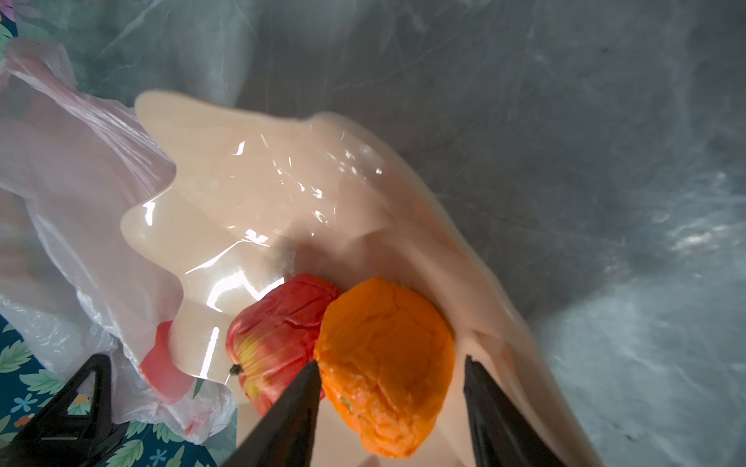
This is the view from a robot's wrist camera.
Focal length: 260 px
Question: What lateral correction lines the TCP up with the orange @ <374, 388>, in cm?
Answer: left: 0.4 cm

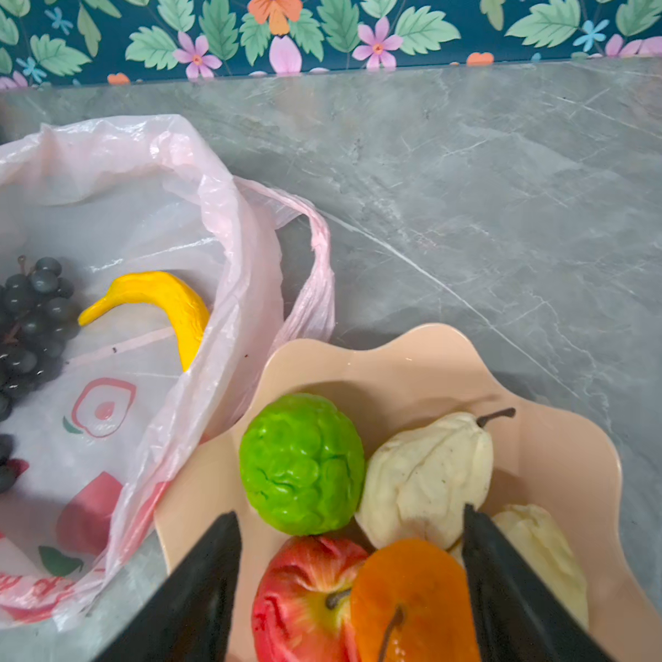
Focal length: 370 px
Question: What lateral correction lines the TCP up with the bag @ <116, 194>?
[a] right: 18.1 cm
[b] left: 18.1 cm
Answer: b

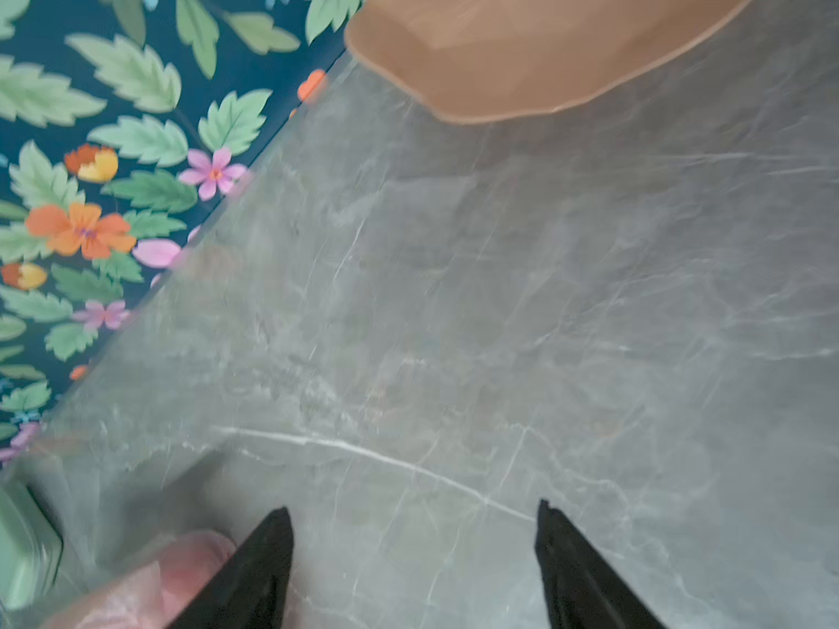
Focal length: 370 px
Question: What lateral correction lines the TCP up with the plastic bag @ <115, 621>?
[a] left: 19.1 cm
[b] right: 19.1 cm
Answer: a

